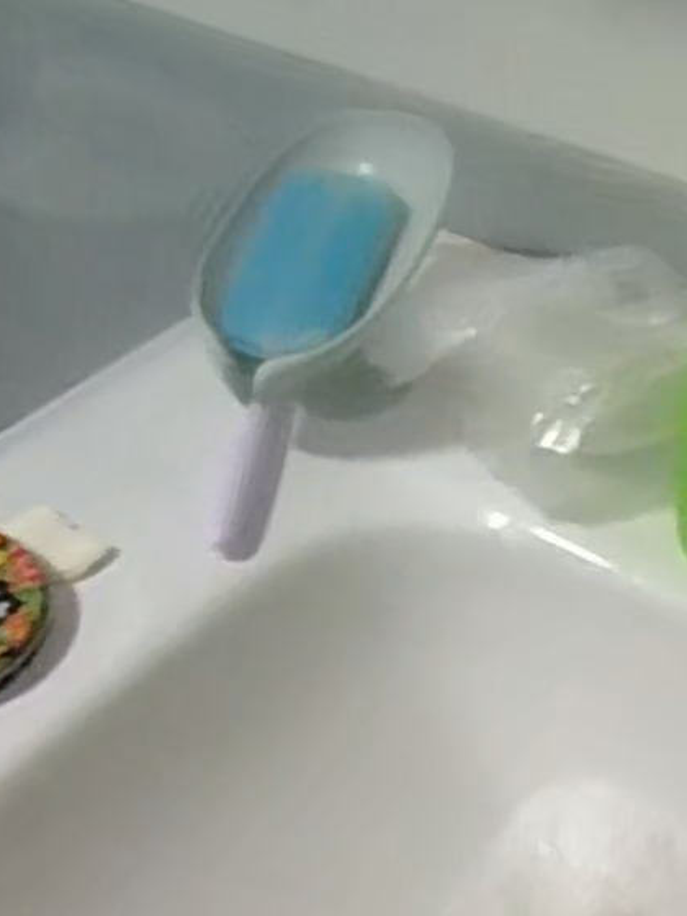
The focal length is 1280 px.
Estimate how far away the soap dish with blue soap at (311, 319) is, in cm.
47.2
